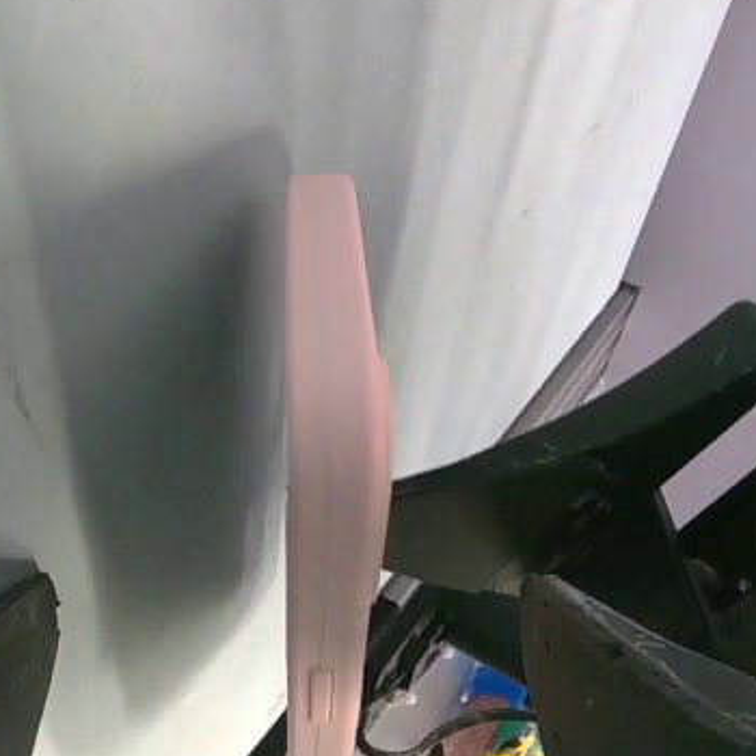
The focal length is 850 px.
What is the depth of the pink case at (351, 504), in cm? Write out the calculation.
Real span ≈ 1.3 cm
Opposite edges: (288, 504), (387, 504)
Apparent span = 387 - 288 = 99 px
Depth = focal length · real span / apparent span = 850 · 1.3 / 99 = 11.2 cm
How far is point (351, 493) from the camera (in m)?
0.106
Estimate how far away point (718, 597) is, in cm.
20.1
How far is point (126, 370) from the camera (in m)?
0.142
